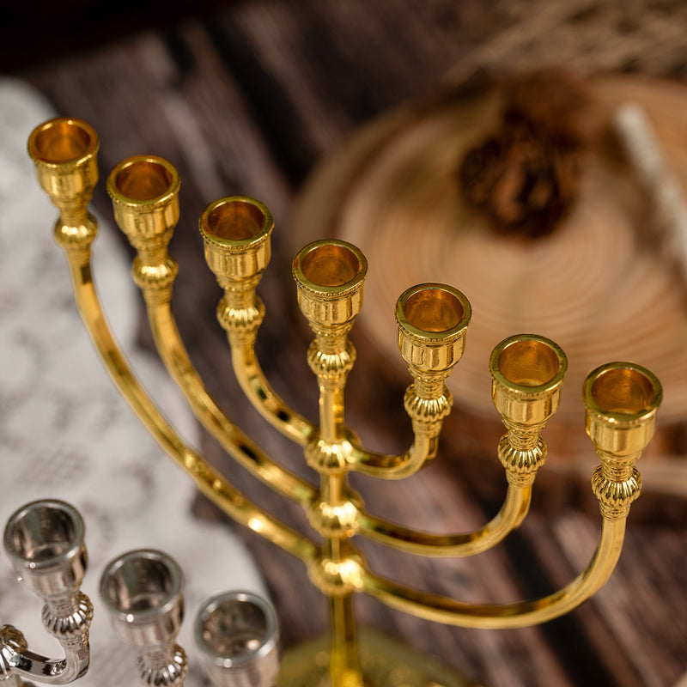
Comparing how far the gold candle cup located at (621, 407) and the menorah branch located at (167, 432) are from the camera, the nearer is the gold candle cup.
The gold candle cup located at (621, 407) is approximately 1 in in width.
